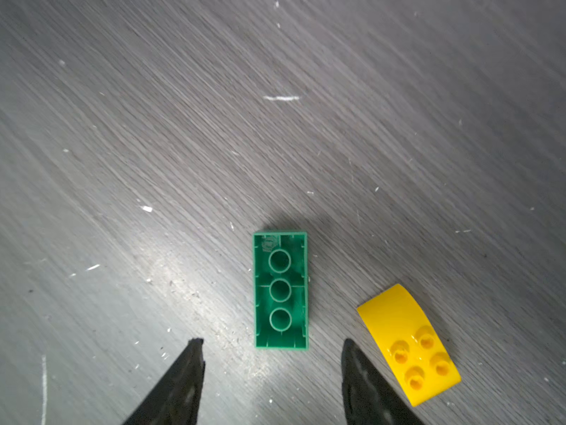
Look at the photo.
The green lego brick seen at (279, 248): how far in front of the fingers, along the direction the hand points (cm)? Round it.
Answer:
5 centimetres.
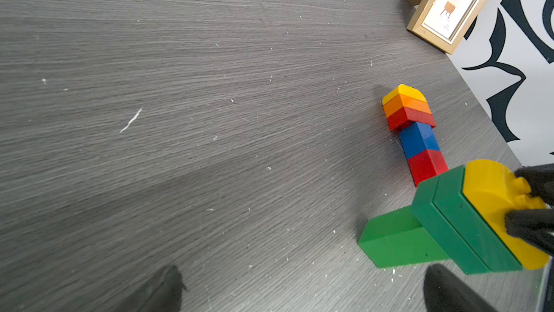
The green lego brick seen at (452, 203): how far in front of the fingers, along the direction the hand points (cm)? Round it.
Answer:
7 centimetres.
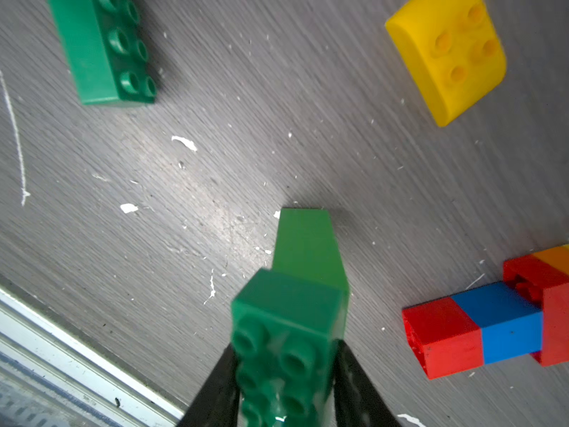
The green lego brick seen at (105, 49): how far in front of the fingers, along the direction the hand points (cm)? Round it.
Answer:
6 centimetres.
